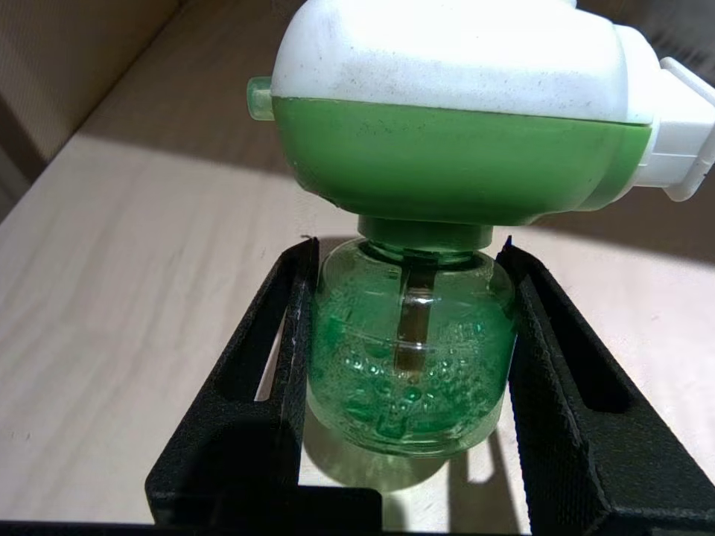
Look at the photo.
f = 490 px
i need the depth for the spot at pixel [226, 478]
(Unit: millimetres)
That's 67 millimetres.
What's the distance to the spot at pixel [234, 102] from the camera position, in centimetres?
About 21.9 centimetres.
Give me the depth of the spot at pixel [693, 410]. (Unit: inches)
Close to 5.8 inches.
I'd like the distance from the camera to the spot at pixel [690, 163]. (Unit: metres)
Roughly 0.088 metres from the viewpoint.
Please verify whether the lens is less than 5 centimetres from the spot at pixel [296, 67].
No.
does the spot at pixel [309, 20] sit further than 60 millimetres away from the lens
Yes.
